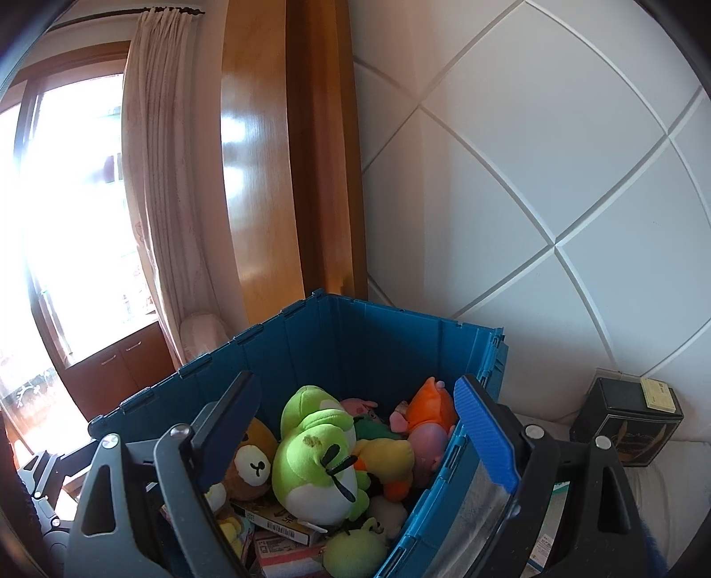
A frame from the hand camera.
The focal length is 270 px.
the point at (368, 234) camera depth: 692 millimetres
the point at (397, 159) camera depth: 570 millimetres
the point at (278, 143) camera depth: 547 millimetres
the point at (249, 463) camera depth: 238 millimetres
the point at (326, 514) camera depth: 218 millimetres
